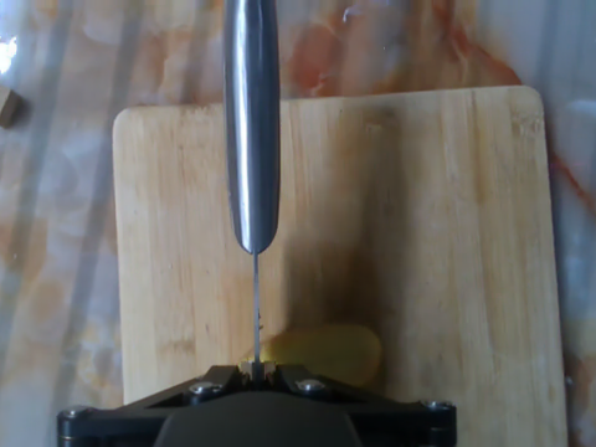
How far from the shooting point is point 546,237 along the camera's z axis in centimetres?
30.9

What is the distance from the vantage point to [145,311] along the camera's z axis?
0.291 meters

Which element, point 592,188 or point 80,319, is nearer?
point 80,319

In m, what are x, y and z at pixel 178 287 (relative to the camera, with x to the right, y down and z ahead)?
(-0.063, 0.034, 0.293)

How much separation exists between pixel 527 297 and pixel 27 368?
10.81 inches

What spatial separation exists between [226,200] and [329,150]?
62mm

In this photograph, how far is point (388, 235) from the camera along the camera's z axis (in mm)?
304

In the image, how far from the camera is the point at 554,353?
0.308 m

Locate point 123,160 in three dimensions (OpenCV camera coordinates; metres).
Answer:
(-0.093, -0.033, 0.293)

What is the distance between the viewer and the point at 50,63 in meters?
0.311

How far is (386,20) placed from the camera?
0.325 metres

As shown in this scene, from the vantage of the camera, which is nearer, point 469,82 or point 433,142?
point 433,142

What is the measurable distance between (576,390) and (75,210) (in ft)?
0.982

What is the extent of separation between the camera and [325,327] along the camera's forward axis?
299 mm

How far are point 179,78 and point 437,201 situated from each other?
6.28 inches

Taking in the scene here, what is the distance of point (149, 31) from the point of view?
0.316m

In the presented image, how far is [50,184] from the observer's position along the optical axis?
309 millimetres

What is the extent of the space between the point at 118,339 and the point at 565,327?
251 millimetres

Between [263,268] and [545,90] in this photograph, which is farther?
[545,90]

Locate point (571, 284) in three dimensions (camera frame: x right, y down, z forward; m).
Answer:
(0.154, 0.035, 0.328)

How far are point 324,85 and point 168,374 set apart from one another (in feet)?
0.595
